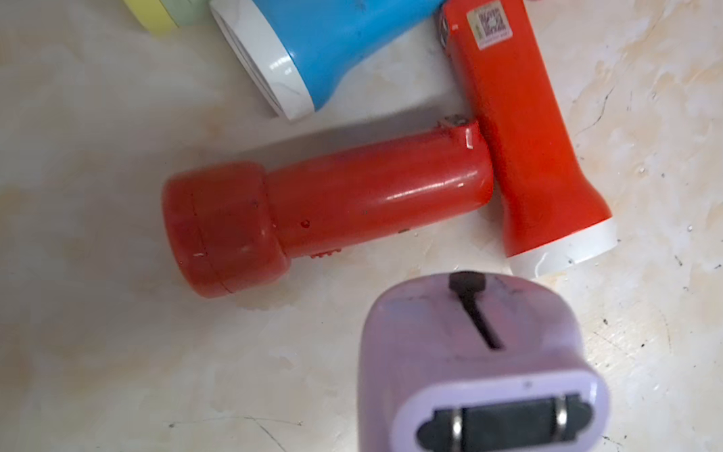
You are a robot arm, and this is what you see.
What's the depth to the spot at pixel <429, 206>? Around 18.1 centimeters.
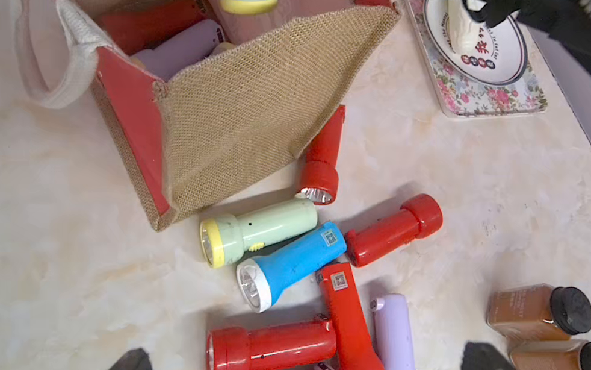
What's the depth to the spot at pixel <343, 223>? Around 48.4 centimeters.
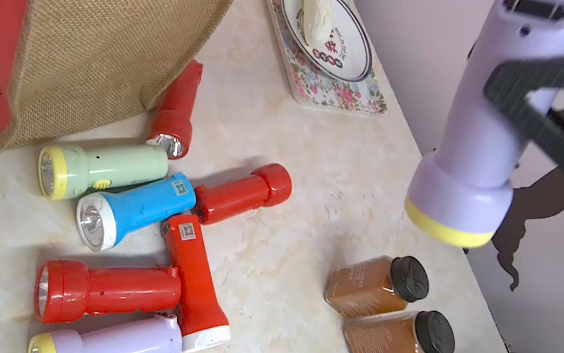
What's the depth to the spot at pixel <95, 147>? Around 39.0 centimeters.
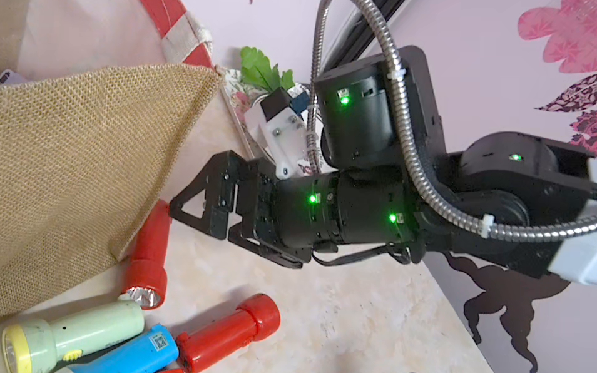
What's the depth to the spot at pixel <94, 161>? Around 26.2 centimeters.
